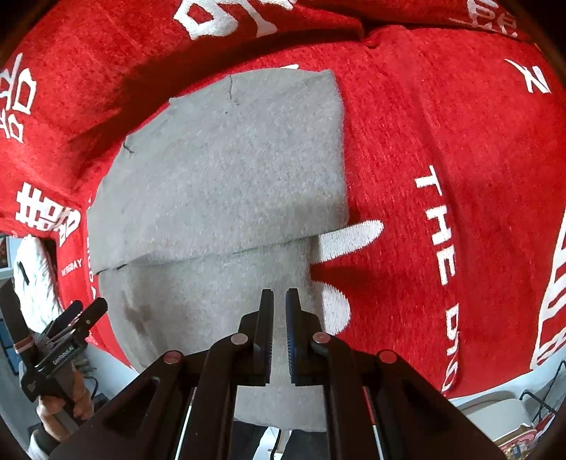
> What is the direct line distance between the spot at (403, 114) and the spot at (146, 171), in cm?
31.5 centimetres.
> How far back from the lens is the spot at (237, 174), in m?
0.192 metres.
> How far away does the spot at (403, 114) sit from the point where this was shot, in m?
0.154 metres.
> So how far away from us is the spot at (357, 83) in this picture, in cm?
16.3 centimetres.
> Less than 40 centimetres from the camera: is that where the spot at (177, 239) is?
Yes.
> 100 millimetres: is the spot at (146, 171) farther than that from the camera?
Yes.
